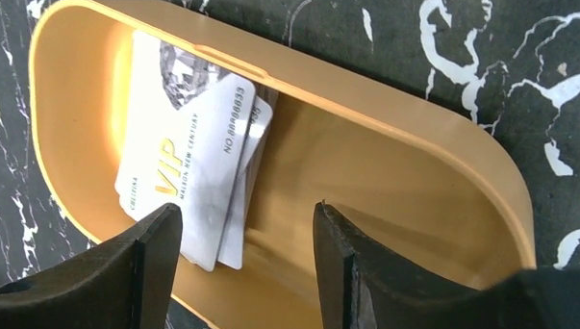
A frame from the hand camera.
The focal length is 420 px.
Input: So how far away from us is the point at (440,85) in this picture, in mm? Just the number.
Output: 132
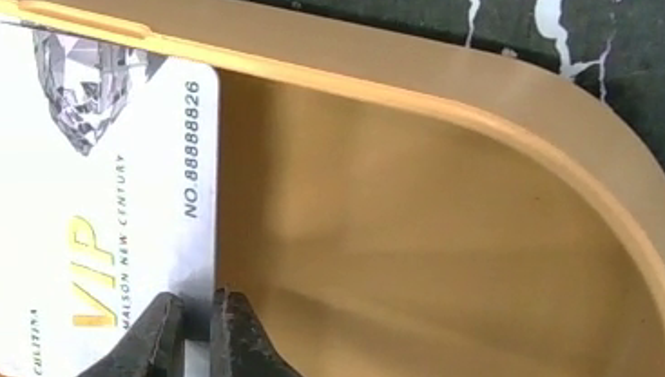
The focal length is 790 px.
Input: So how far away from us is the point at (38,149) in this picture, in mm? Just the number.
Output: 152
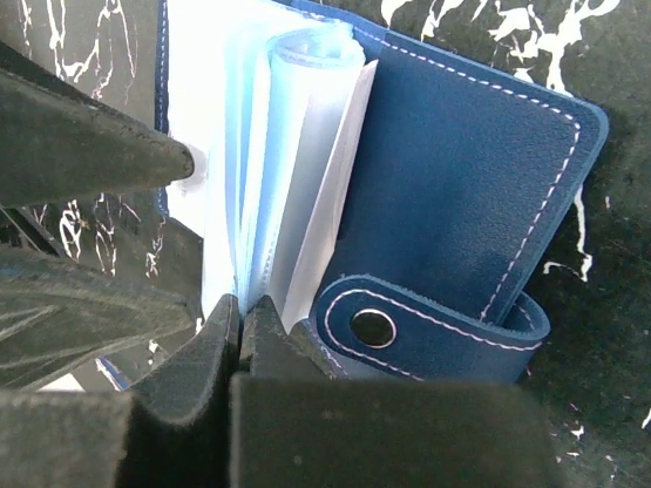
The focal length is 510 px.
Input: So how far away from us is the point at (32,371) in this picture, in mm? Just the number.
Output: 135
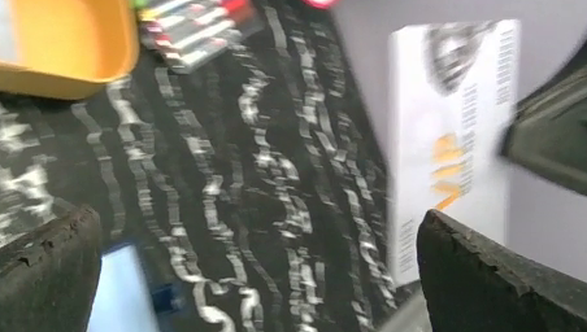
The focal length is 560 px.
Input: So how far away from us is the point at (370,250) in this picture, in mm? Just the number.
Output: 659
